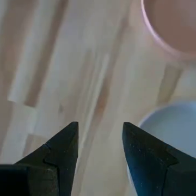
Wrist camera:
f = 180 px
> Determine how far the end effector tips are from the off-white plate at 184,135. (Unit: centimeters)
approx 25.1 cm
